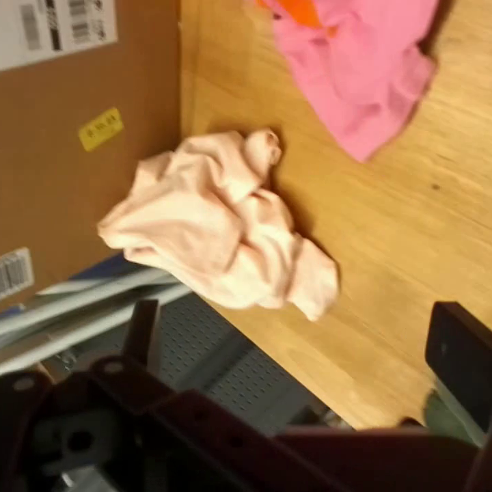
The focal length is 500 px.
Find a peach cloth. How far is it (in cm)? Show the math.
Location: (200, 224)
Opposite edges: (138, 165), (332, 260)
Span in the image = sqrt((332 - 138)^2 + (260 - 165)^2) = 216 px
True span ≈ 22.6 cm
Distance from the camera = focal length * true span / span in the image = 500 * 22.6 / 216 = 52.3 cm
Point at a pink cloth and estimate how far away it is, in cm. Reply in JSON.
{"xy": [361, 69], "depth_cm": 35.1}
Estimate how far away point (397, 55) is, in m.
0.329
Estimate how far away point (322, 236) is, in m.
0.490
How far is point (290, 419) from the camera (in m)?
1.220
